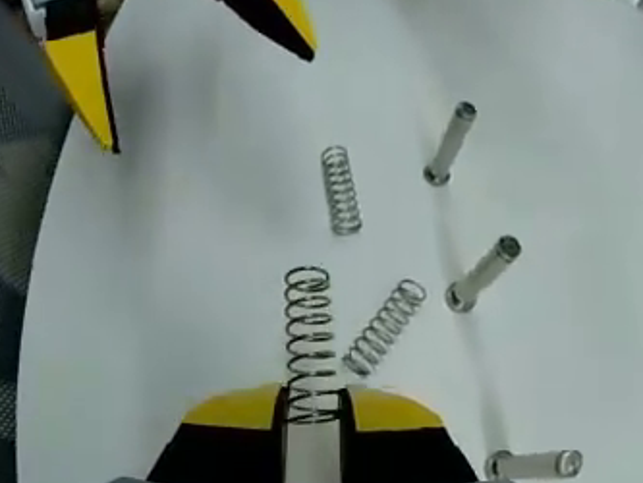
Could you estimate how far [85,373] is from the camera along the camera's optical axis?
0.170m

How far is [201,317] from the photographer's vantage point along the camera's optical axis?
0.629 ft

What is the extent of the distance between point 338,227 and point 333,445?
0.113m

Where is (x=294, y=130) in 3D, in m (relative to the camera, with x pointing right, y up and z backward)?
(-0.017, 0.071, -0.256)

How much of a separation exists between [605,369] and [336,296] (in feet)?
0.554

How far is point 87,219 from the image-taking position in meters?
0.211

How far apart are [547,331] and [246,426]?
18.5cm

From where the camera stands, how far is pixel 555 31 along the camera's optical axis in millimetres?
380

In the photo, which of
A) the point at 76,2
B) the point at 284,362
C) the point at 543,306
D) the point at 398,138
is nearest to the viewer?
the point at 76,2

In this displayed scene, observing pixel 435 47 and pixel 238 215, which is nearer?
pixel 238 215

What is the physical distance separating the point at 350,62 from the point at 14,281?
28.9cm

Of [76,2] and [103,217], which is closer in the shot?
[76,2]

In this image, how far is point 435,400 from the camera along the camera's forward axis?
18.1cm

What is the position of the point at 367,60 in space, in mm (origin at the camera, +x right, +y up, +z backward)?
(38, 143, -301)

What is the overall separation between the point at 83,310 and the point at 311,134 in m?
0.173

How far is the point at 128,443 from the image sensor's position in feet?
0.515

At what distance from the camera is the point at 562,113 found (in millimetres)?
299

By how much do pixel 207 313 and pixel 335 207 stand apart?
0.297 ft

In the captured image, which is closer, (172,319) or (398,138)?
(172,319)

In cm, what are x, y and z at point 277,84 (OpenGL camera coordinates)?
(-3.2, 11.3, -27.8)

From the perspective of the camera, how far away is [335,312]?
0.656 ft

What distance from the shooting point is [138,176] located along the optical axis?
228 millimetres

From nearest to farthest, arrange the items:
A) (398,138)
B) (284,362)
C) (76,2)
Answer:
(76,2) < (284,362) < (398,138)
